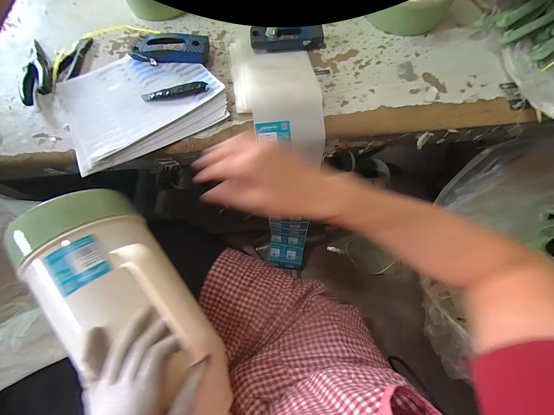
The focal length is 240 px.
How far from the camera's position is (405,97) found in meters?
0.40

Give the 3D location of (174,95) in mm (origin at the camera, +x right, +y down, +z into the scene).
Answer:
(-171, -186, 393)

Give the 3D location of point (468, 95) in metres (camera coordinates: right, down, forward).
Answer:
(0.320, -0.188, 0.395)

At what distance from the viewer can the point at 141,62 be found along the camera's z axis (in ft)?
1.42

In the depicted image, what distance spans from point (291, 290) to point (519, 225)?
0.55 metres

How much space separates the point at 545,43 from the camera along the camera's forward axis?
40.6 centimetres

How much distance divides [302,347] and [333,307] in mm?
100

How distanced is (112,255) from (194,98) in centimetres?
26.6

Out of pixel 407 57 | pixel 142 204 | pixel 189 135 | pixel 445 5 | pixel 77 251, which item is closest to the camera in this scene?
pixel 77 251

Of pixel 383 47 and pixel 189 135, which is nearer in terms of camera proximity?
pixel 189 135

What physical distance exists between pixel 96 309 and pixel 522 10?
31.69 inches

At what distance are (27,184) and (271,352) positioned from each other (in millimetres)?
587

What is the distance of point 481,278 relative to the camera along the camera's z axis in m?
0.23

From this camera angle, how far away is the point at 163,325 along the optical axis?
0.27 metres

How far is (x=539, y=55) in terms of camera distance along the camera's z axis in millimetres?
399

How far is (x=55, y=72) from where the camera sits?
1.390ft

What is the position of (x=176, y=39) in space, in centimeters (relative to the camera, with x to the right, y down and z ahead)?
(-18.1, -30.2, 42.3)

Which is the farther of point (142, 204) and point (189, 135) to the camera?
point (142, 204)

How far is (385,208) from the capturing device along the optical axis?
247mm

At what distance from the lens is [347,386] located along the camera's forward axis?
0.815 ft

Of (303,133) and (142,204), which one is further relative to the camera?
(142,204)

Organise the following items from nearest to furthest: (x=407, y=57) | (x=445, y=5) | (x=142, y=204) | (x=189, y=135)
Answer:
(x=189, y=135), (x=407, y=57), (x=445, y=5), (x=142, y=204)

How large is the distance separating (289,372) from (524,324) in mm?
278
